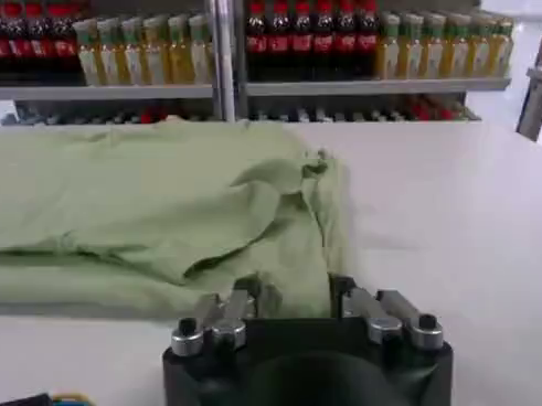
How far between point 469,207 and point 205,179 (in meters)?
0.256

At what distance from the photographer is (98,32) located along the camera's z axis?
3.958ft

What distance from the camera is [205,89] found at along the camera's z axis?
1.225 metres

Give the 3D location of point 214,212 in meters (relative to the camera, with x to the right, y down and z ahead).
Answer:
(-0.044, 0.008, 0.294)

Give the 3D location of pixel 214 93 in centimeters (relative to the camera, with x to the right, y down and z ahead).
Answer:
(-18.1, -35.5, 120.3)

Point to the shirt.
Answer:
[116, 209]

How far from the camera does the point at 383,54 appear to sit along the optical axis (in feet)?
3.897

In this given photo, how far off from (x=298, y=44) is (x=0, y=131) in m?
0.897

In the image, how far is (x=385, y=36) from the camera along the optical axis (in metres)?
1.170

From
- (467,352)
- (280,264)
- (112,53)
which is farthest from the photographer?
(112,53)

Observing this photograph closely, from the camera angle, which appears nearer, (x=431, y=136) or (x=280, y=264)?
(x=280, y=264)

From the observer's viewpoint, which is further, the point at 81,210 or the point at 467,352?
the point at 81,210

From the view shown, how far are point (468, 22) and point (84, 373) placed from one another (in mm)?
1377

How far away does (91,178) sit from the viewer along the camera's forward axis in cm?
39.9

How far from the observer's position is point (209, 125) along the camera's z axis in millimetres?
544

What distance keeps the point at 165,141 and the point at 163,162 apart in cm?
7.5

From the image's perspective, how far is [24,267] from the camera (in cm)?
25.4

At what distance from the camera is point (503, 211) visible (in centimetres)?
31.1
